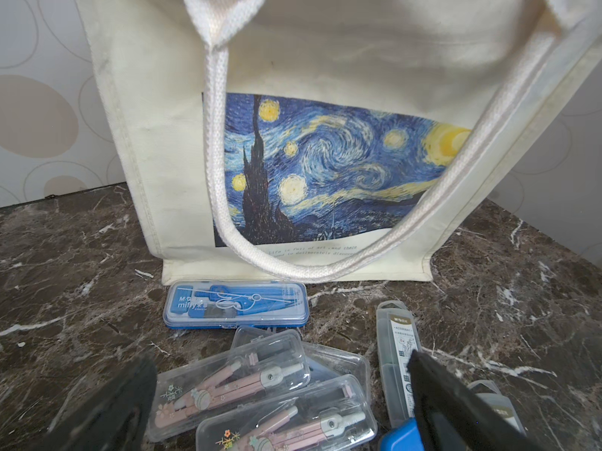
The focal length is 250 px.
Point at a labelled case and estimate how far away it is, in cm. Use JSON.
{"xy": [330, 362], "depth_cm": 25.3}
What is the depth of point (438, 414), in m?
0.08
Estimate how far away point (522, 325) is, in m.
0.32
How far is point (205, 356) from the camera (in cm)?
25.6
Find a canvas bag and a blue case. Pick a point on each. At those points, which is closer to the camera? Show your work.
Canvas bag: pixel (484, 66), depth ≈ 15.4 cm
Blue case: pixel (205, 304), depth ≈ 27.5 cm
Depths: 15.4 < 27.5
Answer: canvas bag
